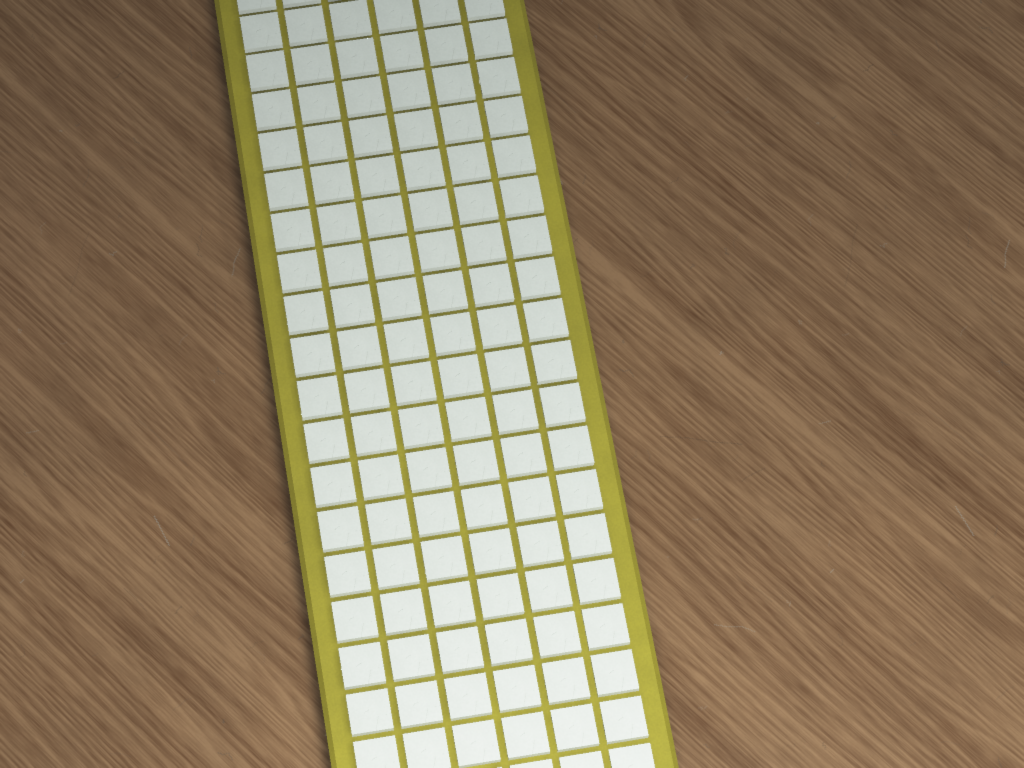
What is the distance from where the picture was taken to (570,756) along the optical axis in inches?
44.83

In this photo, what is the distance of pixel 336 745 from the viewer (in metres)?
1.14

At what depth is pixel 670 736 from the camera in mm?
1147

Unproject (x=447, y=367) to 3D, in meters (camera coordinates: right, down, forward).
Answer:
(-0.026, -0.007, 1.204)

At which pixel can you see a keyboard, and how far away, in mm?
(438, 391), 1203 mm

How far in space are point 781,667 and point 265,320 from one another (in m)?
0.25

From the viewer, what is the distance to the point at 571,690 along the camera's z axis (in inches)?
45.25

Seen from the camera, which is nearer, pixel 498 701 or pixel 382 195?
pixel 498 701

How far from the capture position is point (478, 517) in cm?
117.8

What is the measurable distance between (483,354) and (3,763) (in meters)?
0.25

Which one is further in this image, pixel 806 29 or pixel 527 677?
pixel 806 29

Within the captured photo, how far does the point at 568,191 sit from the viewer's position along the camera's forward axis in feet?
4.12

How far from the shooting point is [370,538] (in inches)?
46.30

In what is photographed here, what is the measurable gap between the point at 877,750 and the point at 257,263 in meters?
0.32

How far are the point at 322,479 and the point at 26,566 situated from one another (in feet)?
0.40

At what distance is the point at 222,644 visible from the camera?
1173 millimetres

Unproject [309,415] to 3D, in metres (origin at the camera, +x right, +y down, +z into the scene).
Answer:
(-0.080, 0.013, 1.195)
